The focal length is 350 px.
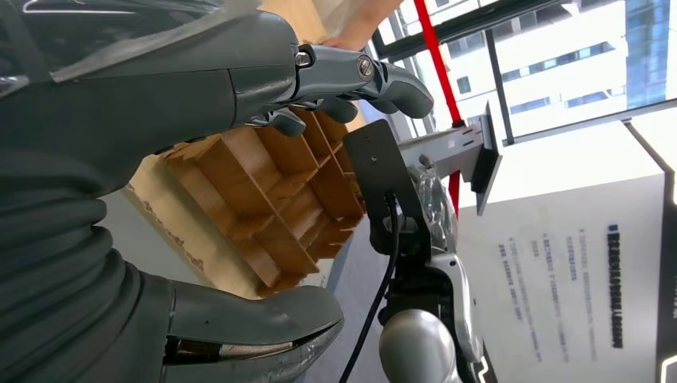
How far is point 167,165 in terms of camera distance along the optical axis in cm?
33.3

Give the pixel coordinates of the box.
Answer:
(272, 192)

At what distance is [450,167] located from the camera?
1418 millimetres
